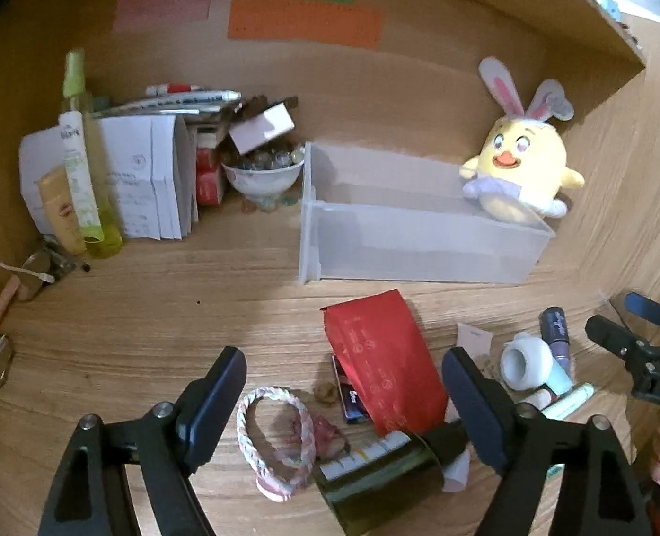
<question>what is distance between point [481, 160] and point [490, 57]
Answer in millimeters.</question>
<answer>They're about 189 mm apart.</answer>
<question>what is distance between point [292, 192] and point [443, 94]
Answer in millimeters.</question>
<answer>They're about 285 mm apart.</answer>
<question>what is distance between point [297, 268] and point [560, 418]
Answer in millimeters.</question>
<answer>They're about 261 mm apart.</answer>
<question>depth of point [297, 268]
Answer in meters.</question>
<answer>Maybe 0.267 m.</answer>
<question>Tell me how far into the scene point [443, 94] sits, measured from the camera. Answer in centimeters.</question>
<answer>37.4 cm.</answer>
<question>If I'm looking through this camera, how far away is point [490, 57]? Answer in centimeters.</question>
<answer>Maybe 32.8 cm.</answer>
